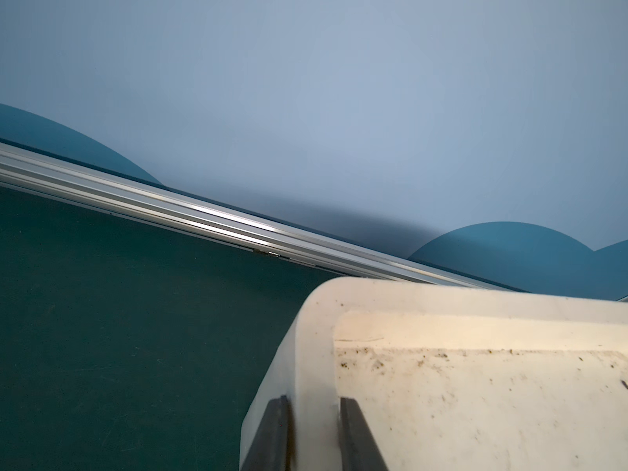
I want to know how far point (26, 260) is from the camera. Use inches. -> It's 12.9in away.
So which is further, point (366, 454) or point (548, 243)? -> point (548, 243)
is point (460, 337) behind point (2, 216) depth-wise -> No.
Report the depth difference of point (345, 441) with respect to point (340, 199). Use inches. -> -12.1in.
